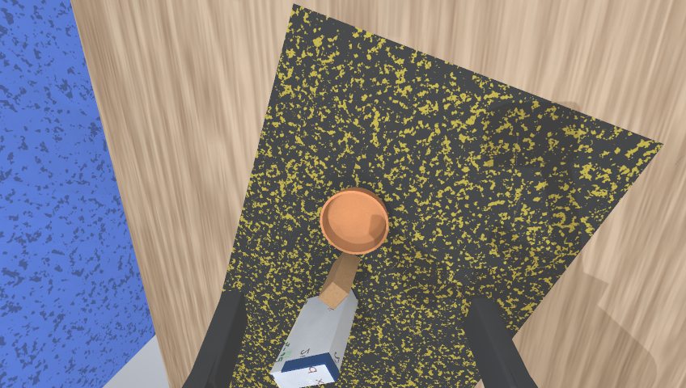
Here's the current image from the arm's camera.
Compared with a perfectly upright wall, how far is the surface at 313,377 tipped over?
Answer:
about 90 deg
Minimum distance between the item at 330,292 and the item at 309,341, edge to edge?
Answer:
about 0.6 in
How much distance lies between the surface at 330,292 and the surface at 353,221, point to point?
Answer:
about 2.3 in
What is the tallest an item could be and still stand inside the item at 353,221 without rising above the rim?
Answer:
about 0.5 in
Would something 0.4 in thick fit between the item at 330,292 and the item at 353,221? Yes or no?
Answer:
no
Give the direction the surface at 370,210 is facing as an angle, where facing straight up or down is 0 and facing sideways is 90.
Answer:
about 0 deg
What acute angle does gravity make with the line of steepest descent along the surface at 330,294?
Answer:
about 90 deg
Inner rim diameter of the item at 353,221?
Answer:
about 2.0 in
